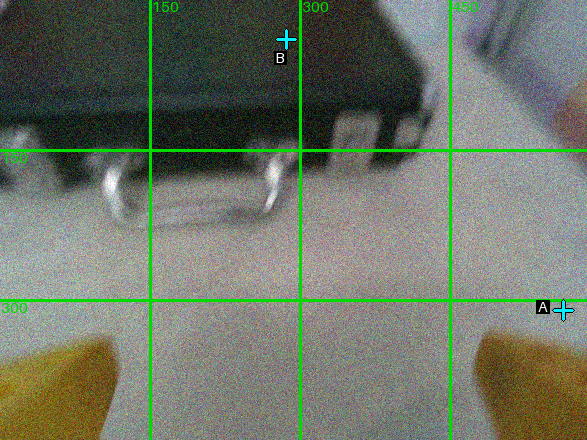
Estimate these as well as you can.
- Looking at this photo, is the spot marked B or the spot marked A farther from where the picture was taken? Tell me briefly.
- My answer is the spot marked B.
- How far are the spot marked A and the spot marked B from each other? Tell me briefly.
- roughly 232 mm
